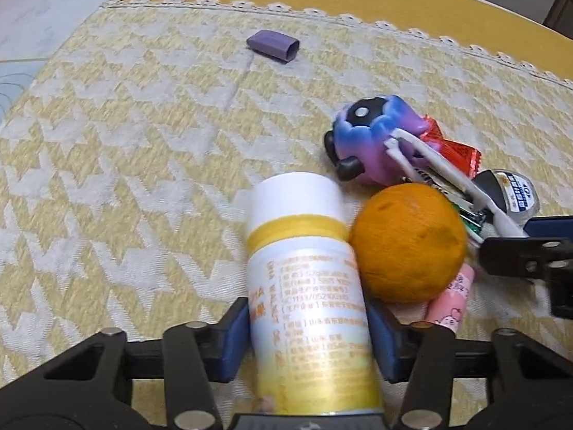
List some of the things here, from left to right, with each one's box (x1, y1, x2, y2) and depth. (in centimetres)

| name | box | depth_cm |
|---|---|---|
| purple eraser | [247, 29, 299, 63] | 26.7 |
| purple plush toy | [324, 95, 429, 186] | 19.3 |
| orange fruit | [350, 183, 468, 303] | 14.8 |
| red snack packet | [420, 116, 481, 179] | 23.3 |
| pink tube | [424, 263, 474, 333] | 16.8 |

